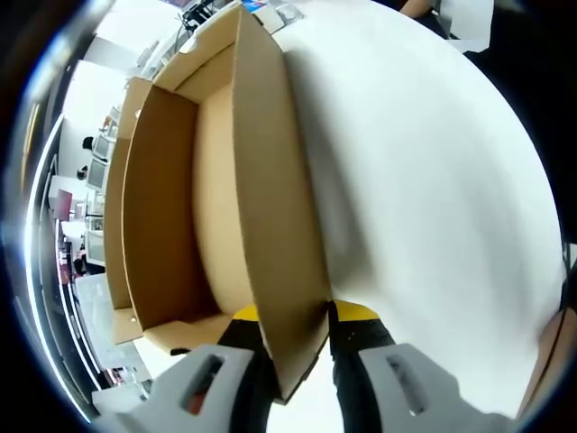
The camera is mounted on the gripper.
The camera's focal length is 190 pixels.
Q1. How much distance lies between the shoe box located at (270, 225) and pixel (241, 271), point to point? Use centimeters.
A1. 11.3 cm.

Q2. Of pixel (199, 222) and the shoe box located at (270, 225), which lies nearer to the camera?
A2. The shoe box located at (270, 225).

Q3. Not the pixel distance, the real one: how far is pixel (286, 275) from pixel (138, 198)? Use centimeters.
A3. 19.0 cm.

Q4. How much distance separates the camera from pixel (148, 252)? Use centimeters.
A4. 15.1 cm.

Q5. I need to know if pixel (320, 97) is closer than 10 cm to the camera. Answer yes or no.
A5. No.

